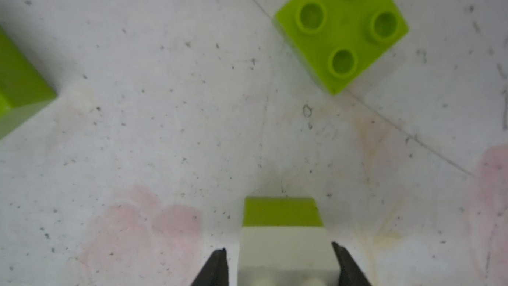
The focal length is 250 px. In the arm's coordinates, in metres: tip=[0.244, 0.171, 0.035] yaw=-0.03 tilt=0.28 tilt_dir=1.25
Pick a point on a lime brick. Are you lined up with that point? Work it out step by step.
Lime brick: pixel (266, 211)
Going straight down, the gripper lands at: (277, 265)
Gap right in the image ≈ -0.004 m
Gap up in the image ≈ 0.015 m
Image right, in the arm's axes = (cos(yaw), sin(yaw)) = (cos(-0.03), sin(-0.03)) = (1.000, -0.030)
Image up, in the arm's axes = (-sin(yaw), cos(yaw)) = (0.030, 1.000)
Move = gap right · image right + gap up · image up = -0.004 · (1.000, -0.030) + 0.015 · (0.030, 1.000) = (-0.004, 0.015) m
New position = tip + move = (0.244, 0.171) + (-0.004, 0.015) = (0.240, 0.186) m
Length of the move = √((-0.004)² + 0.015²) = 0.016 m
Lined up (within 0.02 m)? 0.016 < 0.02, so yes
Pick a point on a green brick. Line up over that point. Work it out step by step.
Green brick: pixel (342, 22)
Going straight down, the gripper lands at: (277, 265)
Gap right in the image ≈ 0.020 m
Gap up in the image ≈ 0.083 m
Image right, in the arm's axes = (cos(yaw), sin(yaw)) = (cos(-0.03), sin(-0.03)) = (1.000, -0.030)
Image up, in the arm's axes = (-sin(yaw), cos(yaw)) = (0.030, 1.000)
Move = gap right · image right + gap up · image up = 0.020 · (1.000, -0.030) + 0.083 · (0.030, 1.000) = (0.022, 0.082) m
New position = tip + move = (0.244, 0.171) + (0.022, 0.082) = (0.266, 0.253) m
Length of the move = √(0.022² + 0.082²) = 0.085 m
Lined up already (within 0.02 m)? 0.085 ≥ 0.02, so no
